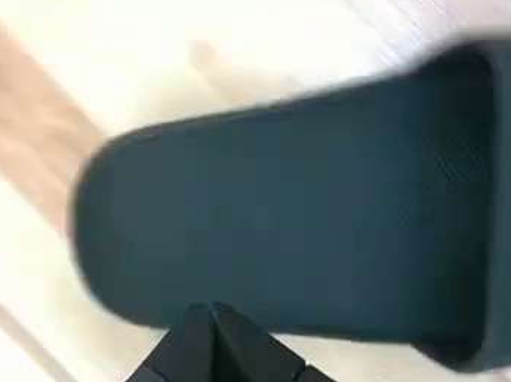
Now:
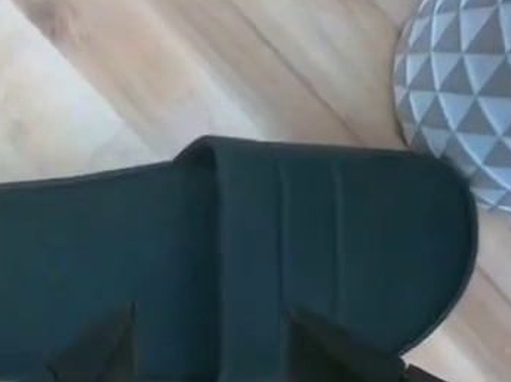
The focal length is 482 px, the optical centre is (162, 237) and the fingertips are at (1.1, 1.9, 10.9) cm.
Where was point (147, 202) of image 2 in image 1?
[377, 128]
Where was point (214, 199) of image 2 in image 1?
[488, 115]
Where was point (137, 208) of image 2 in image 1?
[363, 136]
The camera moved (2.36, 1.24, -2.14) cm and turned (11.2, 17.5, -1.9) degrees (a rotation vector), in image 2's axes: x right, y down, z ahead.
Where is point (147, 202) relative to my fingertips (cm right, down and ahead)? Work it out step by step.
Match in image 1: (377, 128)
Lens distortion: small
With the camera's turn undone = (377, 128) rotated by (-11.2, -17.5, 1.9) degrees = (216, 234)
Parallax in x = 216 - 147 = 69 px
Pixels from centre = 216 - 162 = 54 px
Depth = (focal length * move right - pixels from centre * move ahead) / parallax = (482 * 2.36 - 54 * (-2.14)) / 69 = (1137.52 - (-115.56)) / 69 = 1253.08 / 69 = 18.2 cm
Right of the camera = (x - centre x) * depth / focal length = (147 - 162) * 18.2 / 482 = -0.6 cm
Down from the camera = (y - centre y) * depth / focal length = (202 - 237) * 18.2 / 482 = -1.3 cm
Offset = (right, down, depth) - fingertips = (-0.6, -1.3, 18.2) - (1.1, 1.9, 10.9) = (-1.7, -3.2, 7.3) cm
Between the fingers? no
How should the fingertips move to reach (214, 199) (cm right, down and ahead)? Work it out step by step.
Match in image 1: (488, 115)
Lens distortion: small
With the camera's turn undone = (488, 115) rotated by (-11.2, -17.5, 1.9) degrees = (302, 229)
Parallax in x = 302 - 214 = 88 px
Pixels from centre = 302 - 162 = 140 px
Depth = (focal length * move right - pixels from centre * move ahead) / parallax = (482 * 2.36 - 140 * (-2.14)) / 88 = (1137.52 - (-299.6)) / 88 = 1437.12 / 88 = 16.3 cm
Right of the camera = (x - centre x) * depth / focal length = (214 - 162) * 16.3 / 482 = 1.8 cm
Down from the camera = (y - centre y) * depth / focal length = (199 - 237) * 16.3 / 482 = -1.3 cm
Offset = (right, down, depth) - fingertips = (1.8, -1.3, 16.3) - (1.1, 1.9, 10.9) = (0.7, -3.2, 5.4) cm
Between the fingers? no
